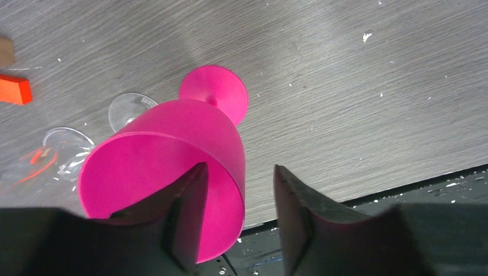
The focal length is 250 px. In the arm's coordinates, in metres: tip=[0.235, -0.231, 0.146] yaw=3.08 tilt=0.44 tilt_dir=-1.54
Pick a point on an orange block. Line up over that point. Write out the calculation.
Orange block: pixel (15, 94)
Spot straight below the gripper: (245, 105)
Offset right in the picture: about -0.245 m
Offset up in the picture: about 0.010 m
Picture right, in the arm's axes = (cos(yaw), sin(yaw)) = (cos(3.08), sin(3.08)) = (-0.998, 0.062)
Picture up, in the arm's axes = (-sin(yaw), cos(yaw)) = (-0.062, -0.998)
Move = offset right * picture right + offset up * picture up = -0.245 * (-0.998, 0.062) + 0.010 * (-0.062, -0.998) = (0.244, -0.025) m
New position = tip + move = (0.235, -0.231) + (0.244, -0.025) = (0.479, -0.256) m
Length of the move = sqrt(0.244^2 + (-0.025)^2) = 0.245 m
Lined up to begin with (within 0.02 m)? 0.245 >= 0.02, so no
